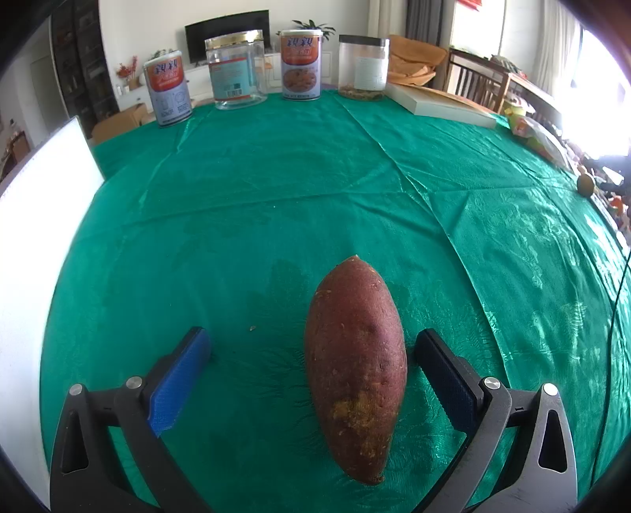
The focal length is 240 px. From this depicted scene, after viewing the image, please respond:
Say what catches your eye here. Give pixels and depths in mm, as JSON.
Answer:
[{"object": "green cloth", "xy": [276, 190], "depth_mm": 180}, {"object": "sweet potato", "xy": [355, 367], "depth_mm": 73}]

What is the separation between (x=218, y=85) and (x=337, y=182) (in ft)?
0.916

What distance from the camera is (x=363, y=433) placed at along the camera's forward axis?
0.063 meters

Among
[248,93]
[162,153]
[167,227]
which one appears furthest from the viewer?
[248,93]

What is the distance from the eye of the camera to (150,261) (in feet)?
0.458

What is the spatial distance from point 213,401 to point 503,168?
37.2 centimetres

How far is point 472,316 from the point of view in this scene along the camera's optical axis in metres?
0.117

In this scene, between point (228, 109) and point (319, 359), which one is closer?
point (319, 359)

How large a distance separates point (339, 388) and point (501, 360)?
10.4 centimetres

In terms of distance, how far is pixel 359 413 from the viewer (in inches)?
2.61

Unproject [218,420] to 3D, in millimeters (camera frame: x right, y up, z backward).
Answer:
(-43, -73, -88)

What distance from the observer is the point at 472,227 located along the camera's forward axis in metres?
0.160

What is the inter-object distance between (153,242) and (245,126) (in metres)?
0.193

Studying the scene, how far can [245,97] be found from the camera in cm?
30.3

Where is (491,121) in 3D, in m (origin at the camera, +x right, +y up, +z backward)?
(0.343, 0.269, -0.315)

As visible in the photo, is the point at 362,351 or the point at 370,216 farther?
the point at 370,216

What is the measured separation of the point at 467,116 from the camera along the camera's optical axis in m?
0.308

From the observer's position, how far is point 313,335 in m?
0.087
